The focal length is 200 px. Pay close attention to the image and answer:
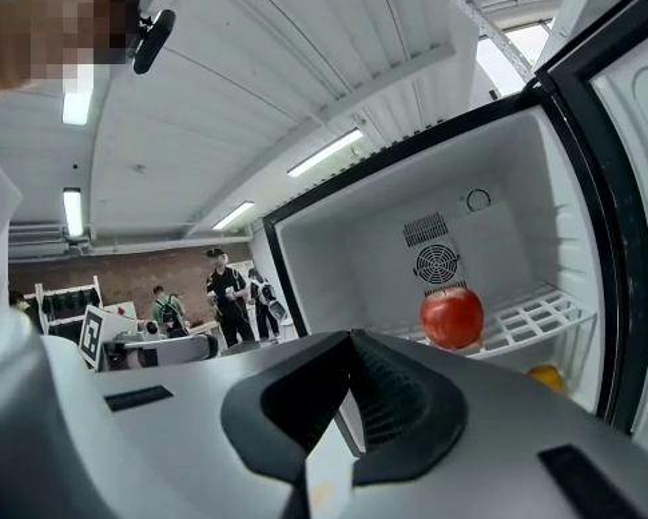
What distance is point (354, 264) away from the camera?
1.488 ft

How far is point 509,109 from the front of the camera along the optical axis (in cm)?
11.9

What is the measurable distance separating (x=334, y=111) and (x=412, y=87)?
1.10 metres

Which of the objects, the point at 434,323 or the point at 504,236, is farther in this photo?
the point at 504,236

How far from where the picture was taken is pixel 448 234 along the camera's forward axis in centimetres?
34.6

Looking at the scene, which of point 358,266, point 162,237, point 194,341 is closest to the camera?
point 194,341

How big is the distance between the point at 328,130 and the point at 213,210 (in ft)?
8.06

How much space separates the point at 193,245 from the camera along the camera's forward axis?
4190 mm

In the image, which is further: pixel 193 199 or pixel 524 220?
pixel 193 199

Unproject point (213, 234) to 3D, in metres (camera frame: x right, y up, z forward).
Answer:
(-2.538, 0.505, 4.371)

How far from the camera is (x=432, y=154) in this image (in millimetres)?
178

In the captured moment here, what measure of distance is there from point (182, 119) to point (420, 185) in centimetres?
236.5

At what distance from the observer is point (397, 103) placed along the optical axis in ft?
6.99

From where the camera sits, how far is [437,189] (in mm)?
333

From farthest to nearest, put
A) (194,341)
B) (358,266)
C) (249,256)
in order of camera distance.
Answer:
(249,256) > (358,266) > (194,341)

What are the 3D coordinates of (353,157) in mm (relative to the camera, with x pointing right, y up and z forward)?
(507, 1850, 3325)

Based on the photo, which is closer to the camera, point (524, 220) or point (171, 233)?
point (524, 220)

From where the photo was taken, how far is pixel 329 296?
0.35 m

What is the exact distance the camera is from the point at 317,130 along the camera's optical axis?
211.9 cm

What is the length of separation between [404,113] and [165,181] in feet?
11.84

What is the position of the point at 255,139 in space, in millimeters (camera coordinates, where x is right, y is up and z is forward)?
(-902, 1475, 2243)

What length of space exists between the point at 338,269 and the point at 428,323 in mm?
201

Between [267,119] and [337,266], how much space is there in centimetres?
233.5
